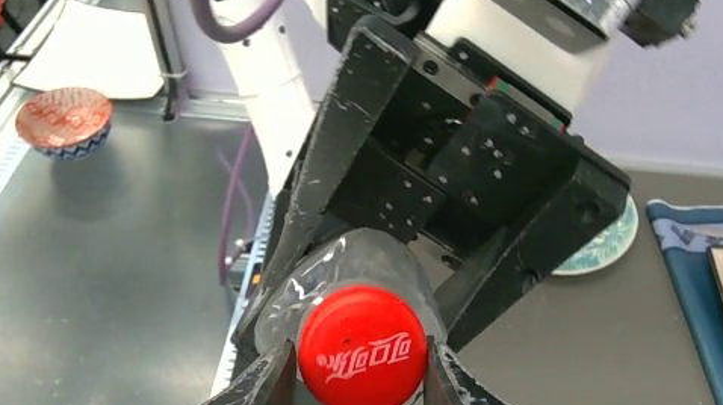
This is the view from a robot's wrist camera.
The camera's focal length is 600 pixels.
From the fingertips, the distance to the red cap comes to 1.6 cm.
The gap from the gripper tips to the bottle is around 2.0 cm.
